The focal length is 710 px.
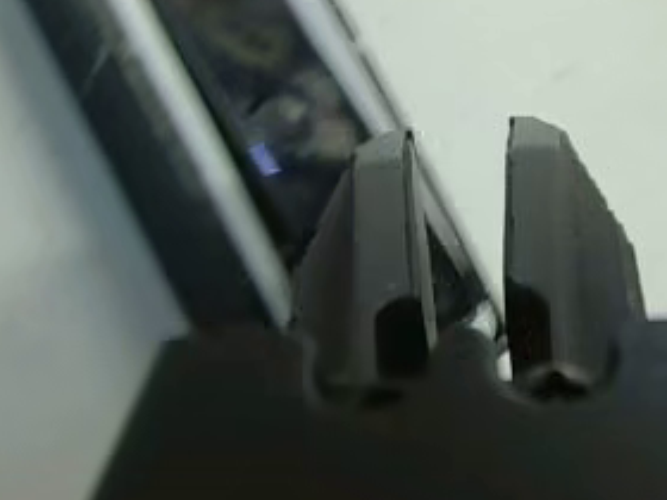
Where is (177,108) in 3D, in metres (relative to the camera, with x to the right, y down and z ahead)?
(-0.024, -0.022, 0.114)

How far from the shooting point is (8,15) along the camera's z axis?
5.01 inches

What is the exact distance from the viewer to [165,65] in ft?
0.379

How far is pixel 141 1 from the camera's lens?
117mm

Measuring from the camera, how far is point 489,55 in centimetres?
20.0

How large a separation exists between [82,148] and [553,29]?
16.4 centimetres

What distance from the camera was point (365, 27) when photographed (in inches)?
6.81

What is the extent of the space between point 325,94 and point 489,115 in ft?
0.241

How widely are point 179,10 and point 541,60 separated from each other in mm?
133

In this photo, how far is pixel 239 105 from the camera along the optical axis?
12.1cm

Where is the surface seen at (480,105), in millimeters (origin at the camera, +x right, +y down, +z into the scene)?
(40, -39, 189)

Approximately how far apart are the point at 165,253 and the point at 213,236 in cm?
1.4

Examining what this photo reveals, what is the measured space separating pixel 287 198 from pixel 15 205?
3.9 centimetres

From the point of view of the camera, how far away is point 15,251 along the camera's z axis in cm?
11.6

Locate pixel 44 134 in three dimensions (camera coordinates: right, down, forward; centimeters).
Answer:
(-4.6, -1.9, 12.4)

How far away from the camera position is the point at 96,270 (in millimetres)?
121

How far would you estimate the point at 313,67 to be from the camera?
13.2cm

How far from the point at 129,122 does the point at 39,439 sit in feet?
0.155
